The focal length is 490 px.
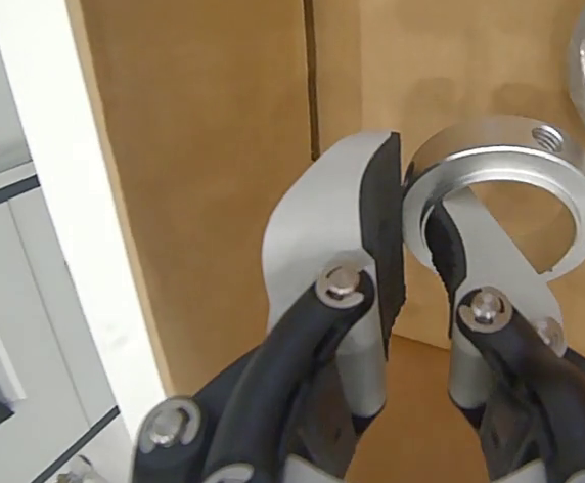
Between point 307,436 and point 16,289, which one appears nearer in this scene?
point 307,436

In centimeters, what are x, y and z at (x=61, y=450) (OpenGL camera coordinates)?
(-27.0, -24.7, -67.8)

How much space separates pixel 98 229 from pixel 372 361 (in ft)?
0.722

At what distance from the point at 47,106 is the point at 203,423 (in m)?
0.219

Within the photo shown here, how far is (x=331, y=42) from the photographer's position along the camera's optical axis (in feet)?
0.496

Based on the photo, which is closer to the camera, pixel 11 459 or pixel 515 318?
pixel 515 318

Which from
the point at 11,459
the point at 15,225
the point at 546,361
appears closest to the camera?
the point at 546,361

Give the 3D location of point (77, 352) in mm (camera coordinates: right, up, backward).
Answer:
(-242, -125, -642)

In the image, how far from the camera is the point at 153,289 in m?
0.150

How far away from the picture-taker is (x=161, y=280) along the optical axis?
0.493 feet

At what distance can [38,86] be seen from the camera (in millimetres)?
248

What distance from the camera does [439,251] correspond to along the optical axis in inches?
4.62

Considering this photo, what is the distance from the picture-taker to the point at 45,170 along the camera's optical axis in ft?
0.912

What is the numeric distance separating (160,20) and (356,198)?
0.219ft

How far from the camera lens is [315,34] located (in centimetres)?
15.3

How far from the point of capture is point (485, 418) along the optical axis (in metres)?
0.087

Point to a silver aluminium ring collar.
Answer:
(508, 152)

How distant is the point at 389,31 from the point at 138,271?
0.099m
